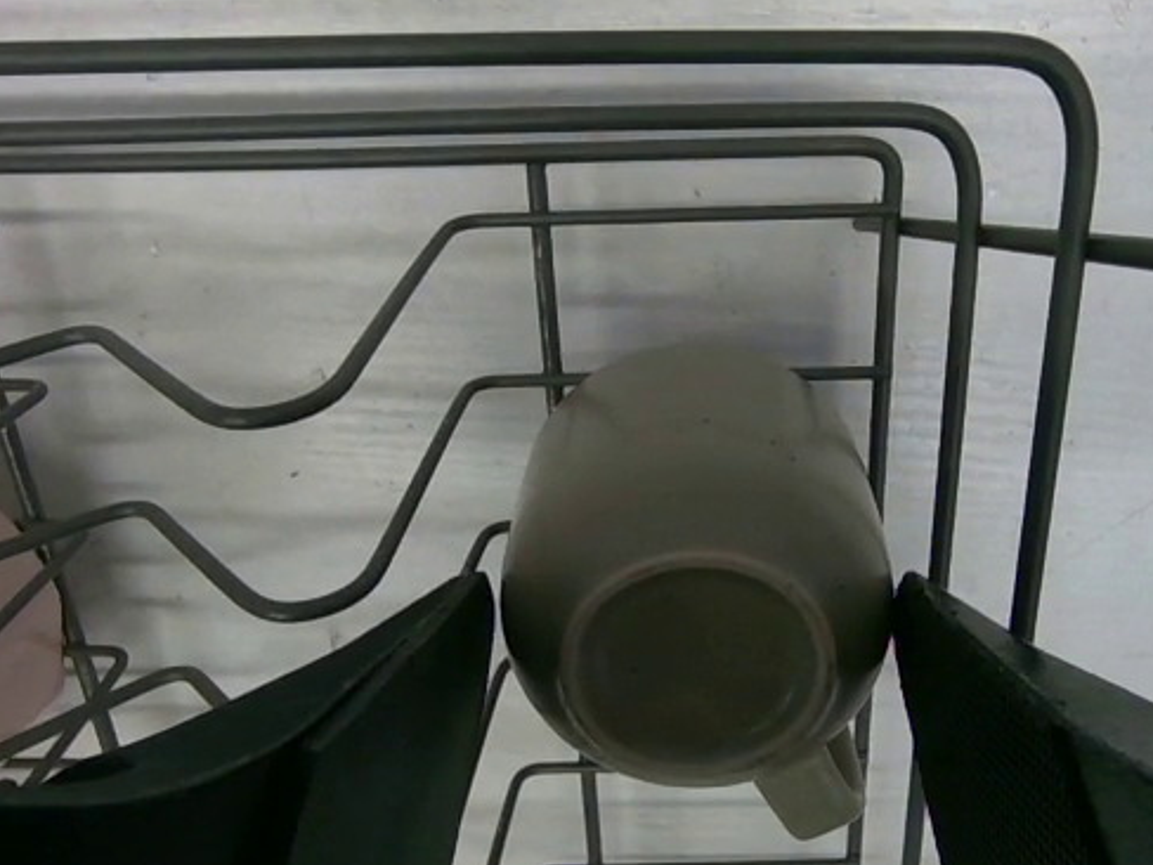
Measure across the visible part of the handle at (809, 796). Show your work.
True size ≈ 1.6 cm
Edge pixels: (777, 814), (858, 770)
Size in the image = √((858 − 777)² + (814 − 770)²) = 92 px
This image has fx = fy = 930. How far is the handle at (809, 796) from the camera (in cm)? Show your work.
Depth = focal length × true size / size in the image = 930 × 1.6 / 92 = 16.2 cm
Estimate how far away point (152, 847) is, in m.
0.058
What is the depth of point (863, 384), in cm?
20.1
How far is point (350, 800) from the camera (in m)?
0.089
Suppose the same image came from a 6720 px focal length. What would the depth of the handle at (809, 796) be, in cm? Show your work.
Depth = focal length × true size / size in the image = 6720 × 1.6 / 92 = 116.9 cm
